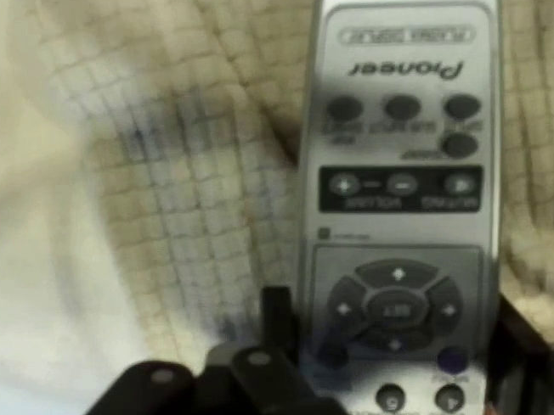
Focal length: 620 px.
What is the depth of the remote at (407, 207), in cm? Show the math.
Physical size ≈ 4.4 cm
Edges: (302, 205), (499, 210)
Size in pixels = √((499 - 302)² + (210 - 205)²) = 197 px
Depth = focal length · physical size / size in pixels = 620 · 4.4 / 197 = 13.8 cm
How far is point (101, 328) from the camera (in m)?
0.182
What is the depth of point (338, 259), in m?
0.146
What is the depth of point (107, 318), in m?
0.180
